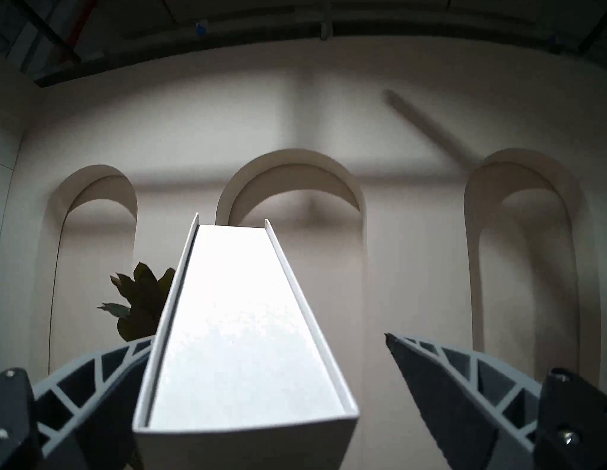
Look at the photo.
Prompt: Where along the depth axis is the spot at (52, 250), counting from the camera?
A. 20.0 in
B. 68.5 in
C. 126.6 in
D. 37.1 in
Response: B

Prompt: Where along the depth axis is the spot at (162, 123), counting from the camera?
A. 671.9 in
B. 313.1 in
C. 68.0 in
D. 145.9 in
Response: C

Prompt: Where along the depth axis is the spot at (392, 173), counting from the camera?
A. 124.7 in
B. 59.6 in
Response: B

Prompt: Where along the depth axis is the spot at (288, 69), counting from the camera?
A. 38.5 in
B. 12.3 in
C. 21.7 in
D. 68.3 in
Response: D

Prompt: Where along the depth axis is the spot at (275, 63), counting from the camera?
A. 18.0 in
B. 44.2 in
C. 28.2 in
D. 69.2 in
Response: D

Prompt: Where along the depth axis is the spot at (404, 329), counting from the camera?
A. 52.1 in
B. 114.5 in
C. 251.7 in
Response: A

